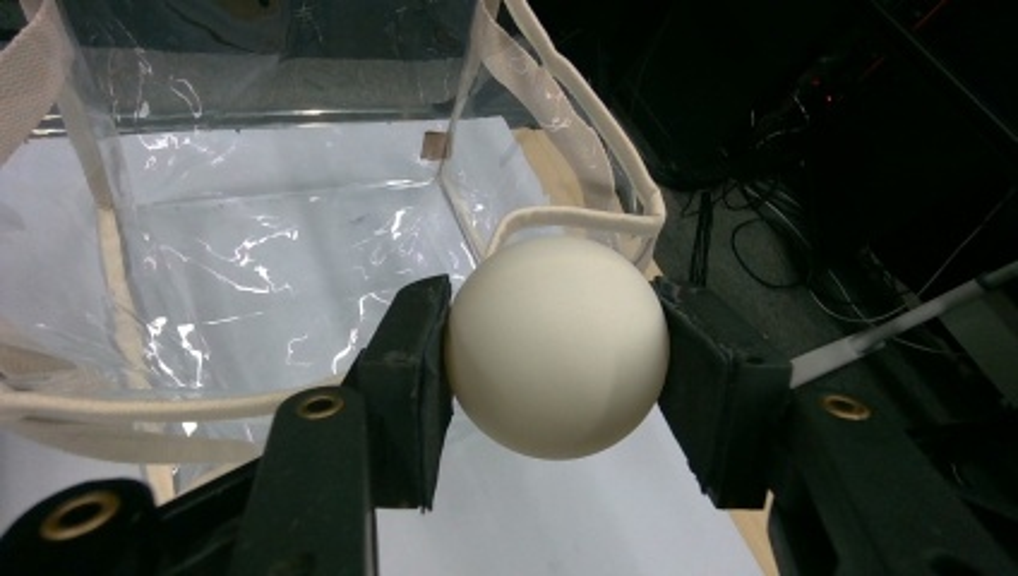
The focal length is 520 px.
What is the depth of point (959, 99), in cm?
79.7
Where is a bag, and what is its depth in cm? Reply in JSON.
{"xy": [294, 157], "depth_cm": 41.5}
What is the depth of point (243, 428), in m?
0.30
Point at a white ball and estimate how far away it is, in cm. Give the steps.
Location: (555, 337)
Opposite edges: (447, 348), (668, 348)
Size in the image = 668 - 447 = 221 px
True size ~ 3.7 cm
Depth = focal length * true size / size in the image = 520 * 3.7 / 221 = 8.7 cm
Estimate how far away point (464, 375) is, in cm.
8.6
